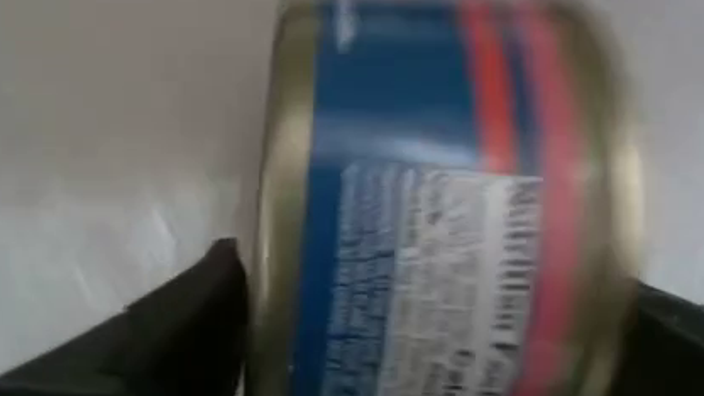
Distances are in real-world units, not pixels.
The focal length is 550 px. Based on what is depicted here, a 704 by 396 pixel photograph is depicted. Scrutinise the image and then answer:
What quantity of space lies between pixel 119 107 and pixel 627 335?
0.413 ft

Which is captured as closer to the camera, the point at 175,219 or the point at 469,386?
the point at 469,386

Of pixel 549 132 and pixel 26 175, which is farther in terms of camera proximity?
pixel 26 175

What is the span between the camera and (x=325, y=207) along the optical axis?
0.221 ft

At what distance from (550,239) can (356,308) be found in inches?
1.02

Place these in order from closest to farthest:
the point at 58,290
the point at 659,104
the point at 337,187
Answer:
the point at 337,187 → the point at 58,290 → the point at 659,104

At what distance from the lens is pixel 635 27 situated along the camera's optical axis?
18.3 centimetres

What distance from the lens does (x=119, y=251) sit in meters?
0.135

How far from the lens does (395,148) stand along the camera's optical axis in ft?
0.225

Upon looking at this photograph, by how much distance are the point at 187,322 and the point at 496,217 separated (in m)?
0.042

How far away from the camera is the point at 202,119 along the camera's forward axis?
0.146 meters

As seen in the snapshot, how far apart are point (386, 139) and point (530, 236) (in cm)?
2.2

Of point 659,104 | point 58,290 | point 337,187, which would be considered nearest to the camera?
point 337,187

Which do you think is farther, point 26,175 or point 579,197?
point 26,175

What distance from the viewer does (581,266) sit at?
0.070 m

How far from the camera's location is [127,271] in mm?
134

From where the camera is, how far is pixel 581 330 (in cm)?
7.3

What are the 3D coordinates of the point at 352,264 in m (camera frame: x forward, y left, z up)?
(0.068, 0.000, -0.008)

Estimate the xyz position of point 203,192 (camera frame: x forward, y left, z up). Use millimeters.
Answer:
(142, 38, 2)

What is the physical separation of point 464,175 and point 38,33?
128 millimetres

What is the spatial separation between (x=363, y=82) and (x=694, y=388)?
54 mm

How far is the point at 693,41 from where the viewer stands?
0.613ft

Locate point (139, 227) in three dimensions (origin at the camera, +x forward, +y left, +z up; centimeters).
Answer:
(13.7, 5.3, -0.7)
